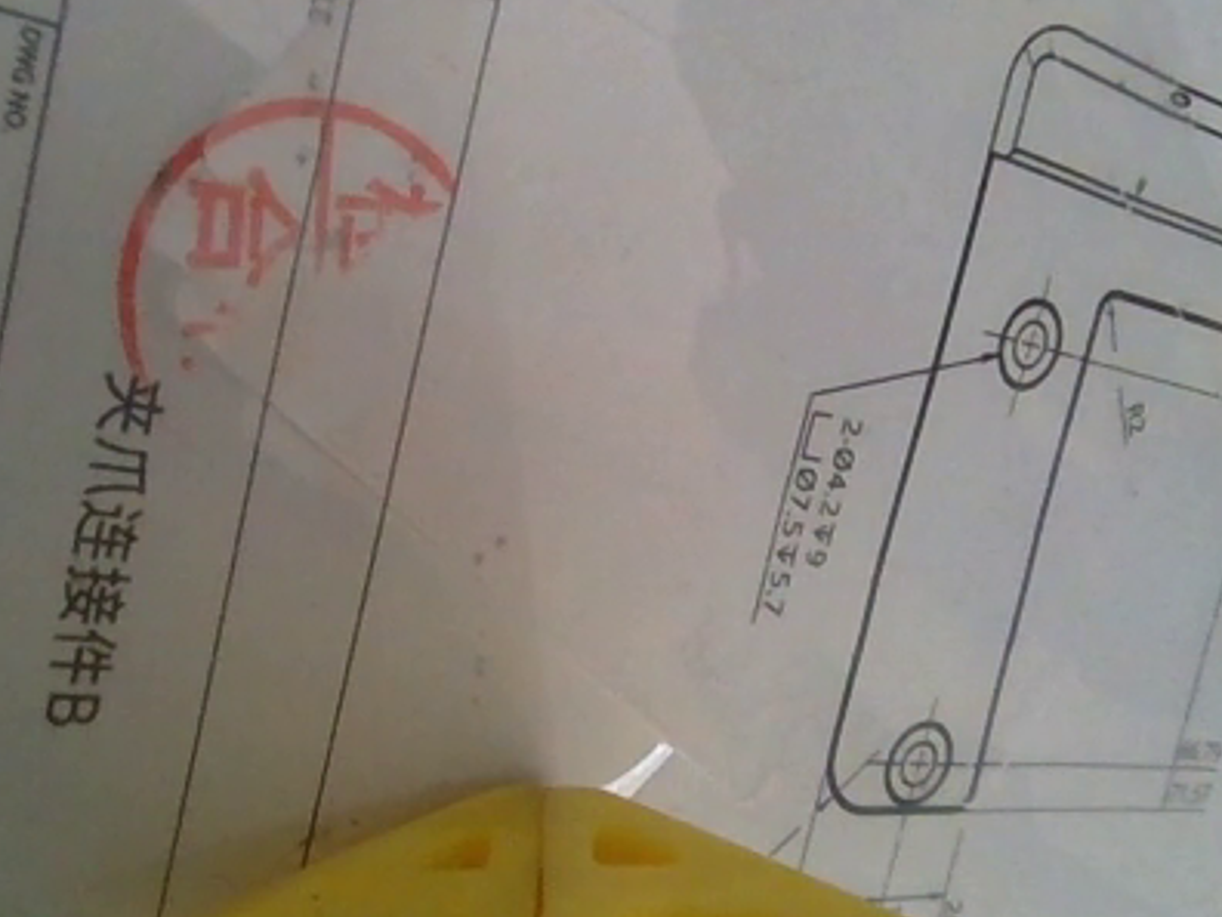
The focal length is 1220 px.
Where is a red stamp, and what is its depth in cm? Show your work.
Pixel: (288, 183)
Opposite edges: (118, 299), (398, 124)
Size in pixels = sqrt((398 - 118)**2 + (299 - 124)**2) = 330 px
True size ~ 2.1 cm
Depth = focal length * true size / size in pixels = 1220 * 2.1 / 330 = 7.8 cm
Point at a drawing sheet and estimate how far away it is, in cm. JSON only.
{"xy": [316, 248], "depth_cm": 7.9}
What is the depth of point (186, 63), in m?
0.073
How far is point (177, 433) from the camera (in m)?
0.077
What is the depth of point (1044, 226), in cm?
10.9
